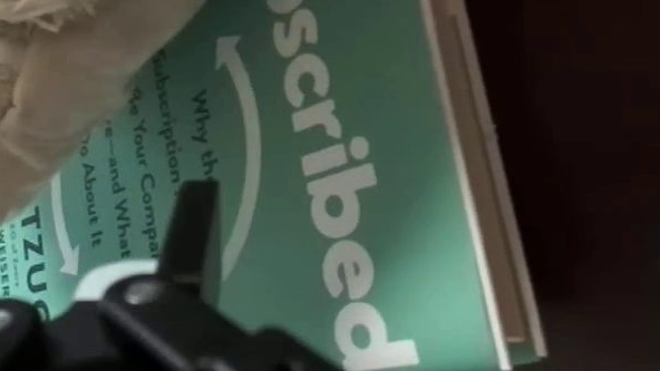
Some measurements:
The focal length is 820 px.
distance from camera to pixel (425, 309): 8.4 in
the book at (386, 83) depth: 8.9 in
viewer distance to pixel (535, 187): 9.3 in
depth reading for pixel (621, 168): 8.7 in
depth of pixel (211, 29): 10.6 in
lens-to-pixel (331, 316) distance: 9.2 in
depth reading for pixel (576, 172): 9.0 in
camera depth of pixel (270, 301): 9.8 in
